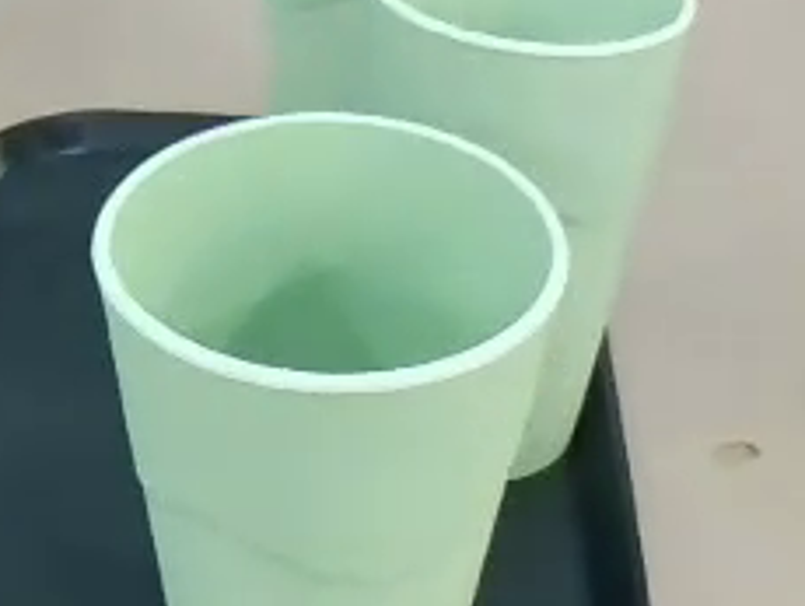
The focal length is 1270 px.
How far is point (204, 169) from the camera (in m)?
0.254
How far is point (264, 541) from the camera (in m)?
0.231
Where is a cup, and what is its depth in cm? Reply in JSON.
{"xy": [334, 288], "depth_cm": 28.2}
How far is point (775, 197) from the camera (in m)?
0.534
